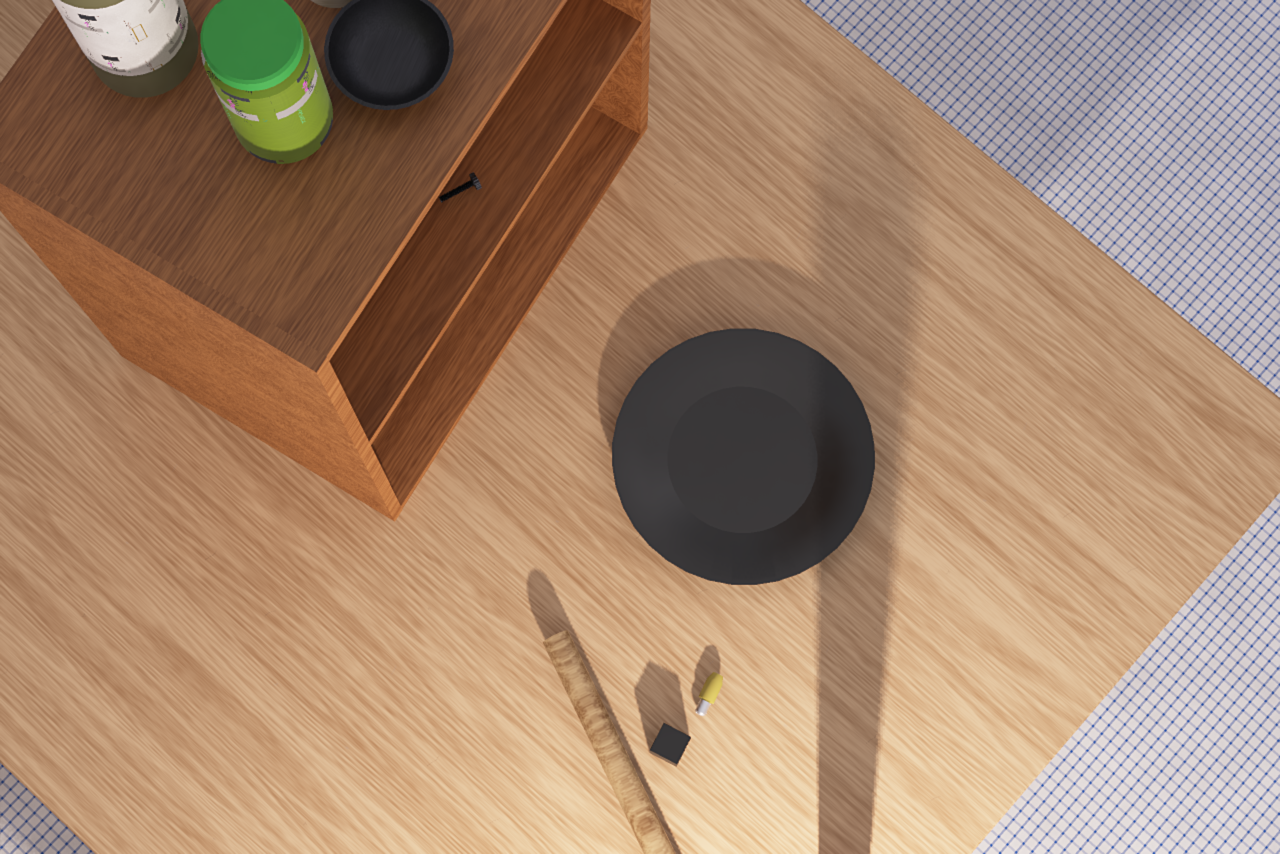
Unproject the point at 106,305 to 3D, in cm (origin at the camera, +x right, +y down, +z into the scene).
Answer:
(-42.8, -9.7, 181.8)

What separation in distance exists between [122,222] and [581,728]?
67.8 cm

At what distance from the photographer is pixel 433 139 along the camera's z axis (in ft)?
5.134

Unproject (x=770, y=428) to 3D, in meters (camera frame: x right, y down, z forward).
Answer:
(0.119, 0.001, 2.061)

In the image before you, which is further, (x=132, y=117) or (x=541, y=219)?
(x=541, y=219)

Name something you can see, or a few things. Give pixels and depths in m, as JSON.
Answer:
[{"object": "bolt", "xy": [462, 188], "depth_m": 1.820}, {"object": "jar", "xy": [267, 78], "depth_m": 1.420}]

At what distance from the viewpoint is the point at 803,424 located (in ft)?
6.764

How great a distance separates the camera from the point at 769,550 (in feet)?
6.652

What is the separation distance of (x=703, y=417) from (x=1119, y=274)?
0.410m

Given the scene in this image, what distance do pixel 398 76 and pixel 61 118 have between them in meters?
0.234

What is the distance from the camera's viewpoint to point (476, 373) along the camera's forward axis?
2062 millimetres

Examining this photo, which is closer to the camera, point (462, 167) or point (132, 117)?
point (132, 117)

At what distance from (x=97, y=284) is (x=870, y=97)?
0.777 metres

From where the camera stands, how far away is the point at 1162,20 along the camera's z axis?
2.845 metres

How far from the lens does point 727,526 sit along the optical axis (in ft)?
6.691

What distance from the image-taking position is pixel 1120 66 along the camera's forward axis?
9.288 feet

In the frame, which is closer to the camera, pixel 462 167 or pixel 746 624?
pixel 462 167

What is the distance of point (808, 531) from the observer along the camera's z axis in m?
2.031
